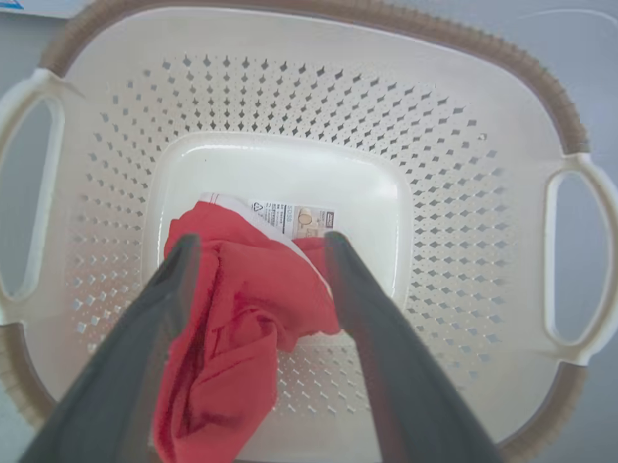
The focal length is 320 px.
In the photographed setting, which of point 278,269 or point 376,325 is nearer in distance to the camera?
point 376,325

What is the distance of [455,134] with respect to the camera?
0.844 ft

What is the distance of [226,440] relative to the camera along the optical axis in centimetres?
16.1

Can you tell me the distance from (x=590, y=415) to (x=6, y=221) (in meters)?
0.622

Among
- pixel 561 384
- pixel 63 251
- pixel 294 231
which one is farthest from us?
pixel 294 231

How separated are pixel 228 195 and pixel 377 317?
254 millimetres

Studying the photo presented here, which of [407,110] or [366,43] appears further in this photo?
[407,110]

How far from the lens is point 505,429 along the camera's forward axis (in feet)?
0.596

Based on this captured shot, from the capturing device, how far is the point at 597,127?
40.0 centimetres

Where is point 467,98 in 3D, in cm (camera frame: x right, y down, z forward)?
(10.7, -9.0, 22.5)

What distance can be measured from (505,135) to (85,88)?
26.7 centimetres

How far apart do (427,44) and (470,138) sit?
88mm

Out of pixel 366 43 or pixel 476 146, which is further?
pixel 476 146

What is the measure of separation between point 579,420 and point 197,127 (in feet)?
1.659

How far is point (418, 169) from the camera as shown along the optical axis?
30.9 centimetres

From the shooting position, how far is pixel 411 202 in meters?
0.330

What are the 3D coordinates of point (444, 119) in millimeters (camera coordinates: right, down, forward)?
(102, -85, 251)

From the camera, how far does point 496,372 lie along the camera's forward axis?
0.215 metres

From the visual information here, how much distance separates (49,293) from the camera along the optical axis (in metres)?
0.140

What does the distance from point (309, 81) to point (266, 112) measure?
0.178ft

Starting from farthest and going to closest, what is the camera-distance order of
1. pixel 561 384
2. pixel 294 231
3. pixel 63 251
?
pixel 294 231, pixel 561 384, pixel 63 251

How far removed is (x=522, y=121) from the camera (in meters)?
0.216

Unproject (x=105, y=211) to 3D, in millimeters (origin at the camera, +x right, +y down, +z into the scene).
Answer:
(-140, -13, 203)
